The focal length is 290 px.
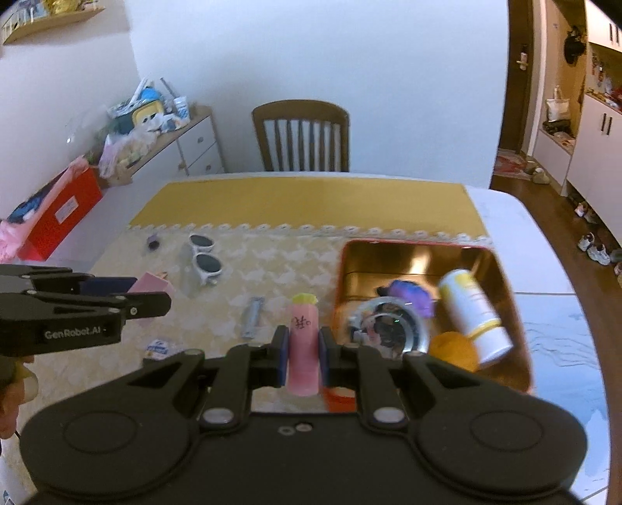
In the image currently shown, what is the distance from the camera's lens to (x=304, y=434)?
0.052m

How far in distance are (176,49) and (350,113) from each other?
81.9 cm

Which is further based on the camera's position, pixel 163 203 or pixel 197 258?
pixel 163 203

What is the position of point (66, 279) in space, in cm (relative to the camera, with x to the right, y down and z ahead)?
(-18.5, 1.1, 16.8)

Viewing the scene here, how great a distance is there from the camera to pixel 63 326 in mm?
99

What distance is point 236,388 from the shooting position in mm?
68

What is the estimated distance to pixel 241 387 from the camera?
69mm

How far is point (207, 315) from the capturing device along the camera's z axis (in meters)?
0.339

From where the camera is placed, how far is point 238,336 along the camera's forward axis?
0.314 metres

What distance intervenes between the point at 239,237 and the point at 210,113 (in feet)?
3.121

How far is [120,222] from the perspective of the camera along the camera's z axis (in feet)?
1.782

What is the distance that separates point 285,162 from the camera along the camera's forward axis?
1238mm

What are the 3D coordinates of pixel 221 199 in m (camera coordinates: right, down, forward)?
(-0.161, -0.128, 0.534)

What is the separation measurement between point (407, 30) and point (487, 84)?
0.385m

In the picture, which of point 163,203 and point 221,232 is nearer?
point 221,232

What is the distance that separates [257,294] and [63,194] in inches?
24.14

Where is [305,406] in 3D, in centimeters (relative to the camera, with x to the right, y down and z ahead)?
(0.1, 13.2, 24.9)

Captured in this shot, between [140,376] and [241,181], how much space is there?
55.3 centimetres

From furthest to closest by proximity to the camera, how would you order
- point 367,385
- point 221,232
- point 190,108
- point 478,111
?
point 190,108, point 478,111, point 221,232, point 367,385

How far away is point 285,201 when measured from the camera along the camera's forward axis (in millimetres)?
499

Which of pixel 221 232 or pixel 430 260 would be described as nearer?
pixel 430 260

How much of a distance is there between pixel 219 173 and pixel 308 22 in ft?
2.557

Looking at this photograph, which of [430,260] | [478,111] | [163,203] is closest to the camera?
[430,260]
